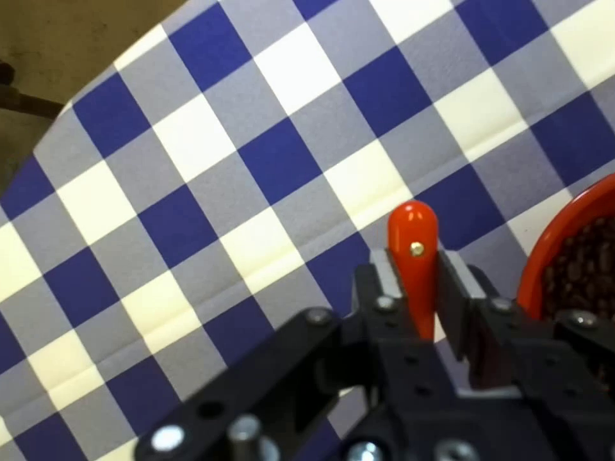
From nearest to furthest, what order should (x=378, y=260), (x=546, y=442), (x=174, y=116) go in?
(x=546, y=442) < (x=378, y=260) < (x=174, y=116)

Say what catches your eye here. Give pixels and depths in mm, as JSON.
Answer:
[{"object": "spoon", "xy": [414, 234], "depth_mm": 164}, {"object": "red bowl", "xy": [530, 282], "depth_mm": 231}]

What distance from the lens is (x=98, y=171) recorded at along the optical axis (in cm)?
32.3

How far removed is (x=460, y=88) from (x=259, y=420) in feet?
0.838

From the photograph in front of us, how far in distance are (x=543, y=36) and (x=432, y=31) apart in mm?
66

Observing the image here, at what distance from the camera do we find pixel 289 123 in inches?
11.94

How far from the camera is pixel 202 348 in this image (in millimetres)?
318

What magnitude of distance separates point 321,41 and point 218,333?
0.202m

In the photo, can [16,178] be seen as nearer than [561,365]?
No

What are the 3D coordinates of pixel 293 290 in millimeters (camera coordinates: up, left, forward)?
(-39, 9, 308)

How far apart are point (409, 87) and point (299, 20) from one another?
0.269 feet

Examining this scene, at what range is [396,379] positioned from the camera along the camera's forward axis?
0.091m

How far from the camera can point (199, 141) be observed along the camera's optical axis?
31.2 centimetres

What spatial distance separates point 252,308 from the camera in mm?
312

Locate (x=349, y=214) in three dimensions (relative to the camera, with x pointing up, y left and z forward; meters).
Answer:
(0.010, -0.027, 0.300)

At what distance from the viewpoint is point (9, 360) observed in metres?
0.338

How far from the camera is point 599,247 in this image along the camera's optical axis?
0.267 meters

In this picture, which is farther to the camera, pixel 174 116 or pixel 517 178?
pixel 174 116
